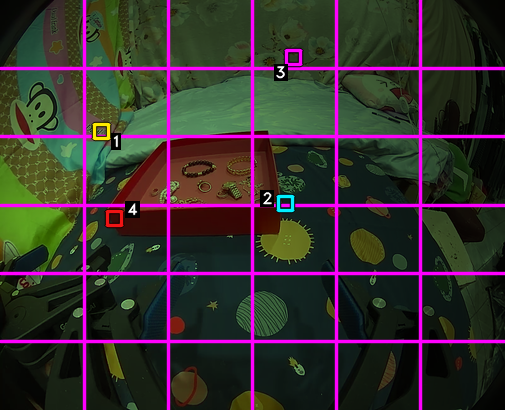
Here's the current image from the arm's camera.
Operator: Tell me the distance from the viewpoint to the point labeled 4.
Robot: ~22.3 cm
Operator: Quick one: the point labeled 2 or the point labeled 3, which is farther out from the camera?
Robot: the point labeled 3
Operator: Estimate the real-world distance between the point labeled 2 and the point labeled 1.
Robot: ~61.4 cm
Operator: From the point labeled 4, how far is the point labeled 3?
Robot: ~117.3 cm
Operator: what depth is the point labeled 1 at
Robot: ~44.9 cm
